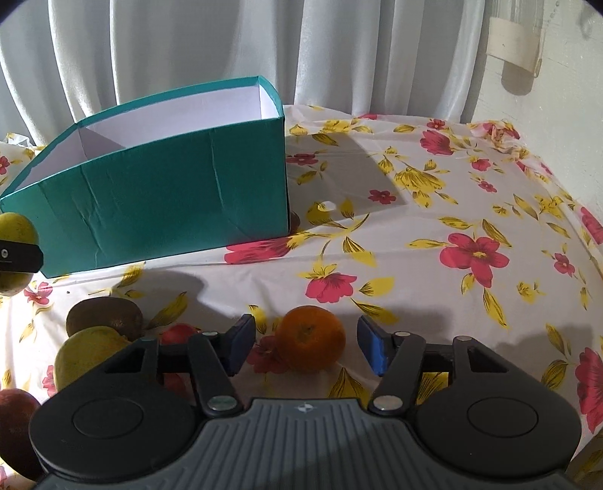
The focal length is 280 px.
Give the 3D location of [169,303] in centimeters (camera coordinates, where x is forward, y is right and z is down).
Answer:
(19.9, -10.6, 3.8)

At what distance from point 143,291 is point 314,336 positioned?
15.2 cm

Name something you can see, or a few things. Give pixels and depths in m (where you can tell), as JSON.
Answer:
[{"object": "orange", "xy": [312, 339], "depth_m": 0.146}, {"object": "flowered tablecloth", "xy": [452, 226], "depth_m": 0.267}, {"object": "yellow fruit", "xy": [86, 354], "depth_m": 0.107}, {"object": "dark red fruit", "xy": [17, 426]}, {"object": "teal box", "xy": [150, 203], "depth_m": 0.192}, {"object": "kiwi", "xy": [103, 314], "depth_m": 0.151}]

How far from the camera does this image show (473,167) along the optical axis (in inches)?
14.48

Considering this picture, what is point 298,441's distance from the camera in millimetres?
45

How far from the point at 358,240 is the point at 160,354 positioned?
20.0 centimetres

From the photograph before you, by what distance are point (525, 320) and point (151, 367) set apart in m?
0.264

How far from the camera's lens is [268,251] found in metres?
0.238

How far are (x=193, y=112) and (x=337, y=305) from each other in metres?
0.313

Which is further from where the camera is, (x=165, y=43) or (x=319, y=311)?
(x=165, y=43)

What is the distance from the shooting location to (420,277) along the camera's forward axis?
22.0cm

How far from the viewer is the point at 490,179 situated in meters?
0.347

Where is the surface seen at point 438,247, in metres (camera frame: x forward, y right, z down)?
(0.244, 0.125, -0.006)

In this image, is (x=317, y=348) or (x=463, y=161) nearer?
(x=317, y=348)

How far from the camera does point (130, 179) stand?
6.80 inches

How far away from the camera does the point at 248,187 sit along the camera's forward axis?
0.682ft

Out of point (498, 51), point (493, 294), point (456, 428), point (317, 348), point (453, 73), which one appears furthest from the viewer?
point (453, 73)

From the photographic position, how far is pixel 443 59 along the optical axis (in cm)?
44.5
